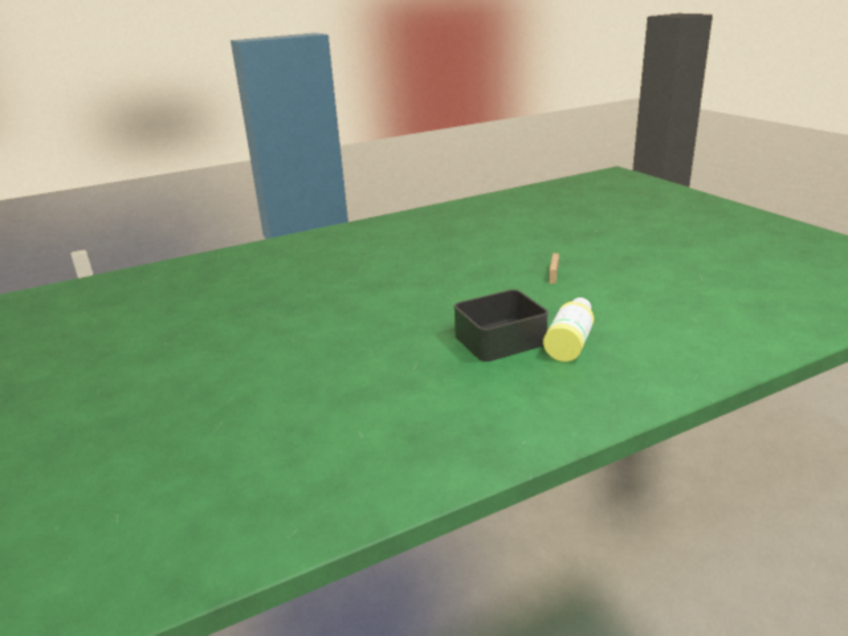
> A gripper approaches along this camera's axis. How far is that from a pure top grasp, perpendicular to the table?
Approximately 63°.
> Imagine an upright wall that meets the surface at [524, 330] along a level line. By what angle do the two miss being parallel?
Approximately 0°.
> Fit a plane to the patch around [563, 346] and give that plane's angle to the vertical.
Approximately 0°.
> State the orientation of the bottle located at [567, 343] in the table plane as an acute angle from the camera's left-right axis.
Approximately 66°.
